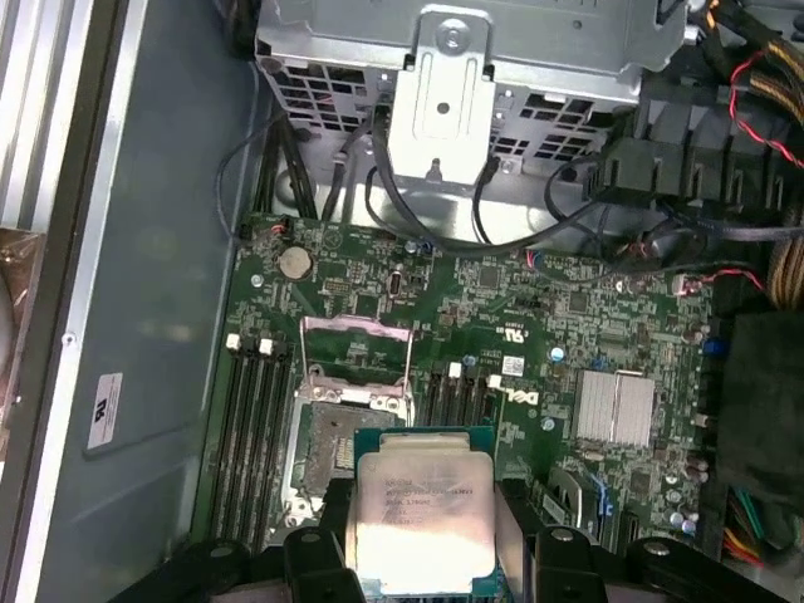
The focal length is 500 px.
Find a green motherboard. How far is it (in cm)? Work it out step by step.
Pixel: (579, 371)
Opposite edges: (216, 376), (694, 437)
Size in pixels = √((694 − 216)² + (437 − 376)²) = 482 px
Real size ≈ 30.2 cm
Distance from the camera = focal length × real size ÷ size in pixels = 500 × 30.2 ÷ 482 = 31.3 cm
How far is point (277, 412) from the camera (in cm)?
31.0
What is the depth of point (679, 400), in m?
0.31
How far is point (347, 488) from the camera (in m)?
0.15
